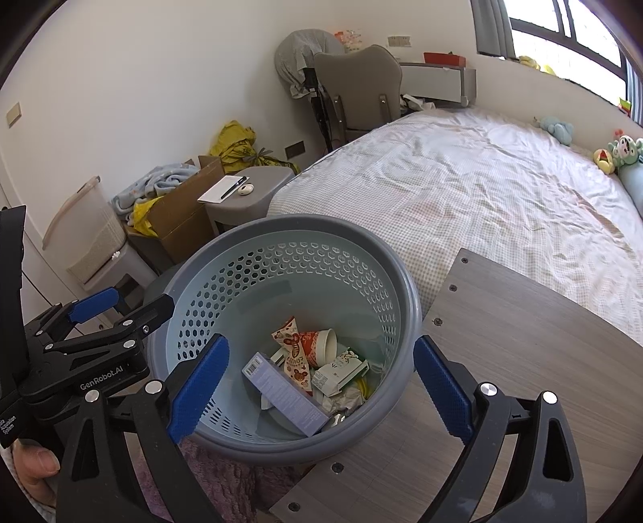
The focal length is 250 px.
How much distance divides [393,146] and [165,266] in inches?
44.54

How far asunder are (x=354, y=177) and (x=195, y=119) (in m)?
0.989

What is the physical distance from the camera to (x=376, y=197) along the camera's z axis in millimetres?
511

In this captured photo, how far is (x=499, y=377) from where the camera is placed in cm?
14.8

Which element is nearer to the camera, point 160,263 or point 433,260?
point 433,260

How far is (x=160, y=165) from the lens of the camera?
942mm

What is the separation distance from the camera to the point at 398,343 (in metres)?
0.183

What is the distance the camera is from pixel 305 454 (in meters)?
0.125

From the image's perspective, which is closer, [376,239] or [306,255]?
[376,239]

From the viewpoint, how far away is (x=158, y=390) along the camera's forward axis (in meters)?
0.063

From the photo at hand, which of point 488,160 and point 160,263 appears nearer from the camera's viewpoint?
point 488,160

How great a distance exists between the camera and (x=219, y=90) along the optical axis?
3.211 feet

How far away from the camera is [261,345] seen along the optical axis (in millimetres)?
397

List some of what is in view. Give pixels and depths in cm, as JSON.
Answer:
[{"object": "paper cup", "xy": [324, 346], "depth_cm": 37.9}, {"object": "wood-grain tabletop", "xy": [523, 342], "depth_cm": 15.9}, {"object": "barcode", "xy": [252, 366], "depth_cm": 35.2}, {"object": "orange-and-white snack wrapper", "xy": [295, 350], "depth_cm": 37.5}, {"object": "grey waste bin", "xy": [410, 290], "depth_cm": 19.9}]

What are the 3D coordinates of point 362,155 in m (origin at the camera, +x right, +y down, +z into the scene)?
(0.120, -0.334, 0.666)

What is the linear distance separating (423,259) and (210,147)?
1230mm

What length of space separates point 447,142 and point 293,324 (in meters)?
0.757

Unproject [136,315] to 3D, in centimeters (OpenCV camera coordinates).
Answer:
(-11.8, 2.9, 12.2)
